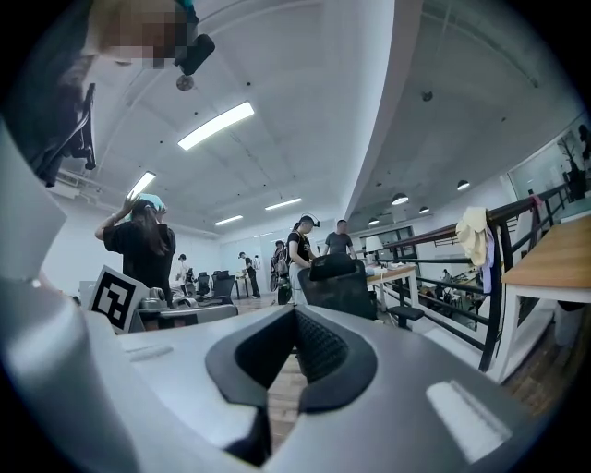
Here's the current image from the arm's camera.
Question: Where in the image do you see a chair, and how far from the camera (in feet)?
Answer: (340, 283), 3 ft

